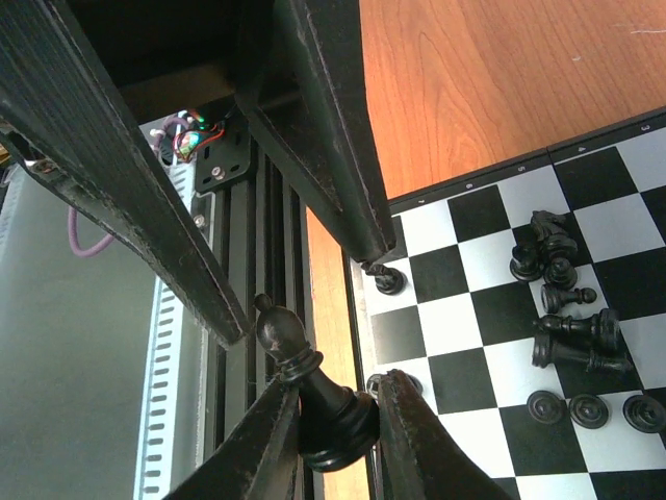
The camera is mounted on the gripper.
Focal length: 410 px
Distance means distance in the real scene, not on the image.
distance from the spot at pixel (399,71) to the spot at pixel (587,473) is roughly 30cm
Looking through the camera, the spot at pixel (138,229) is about 7cm away.
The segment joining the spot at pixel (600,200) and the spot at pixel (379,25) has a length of 25cm.
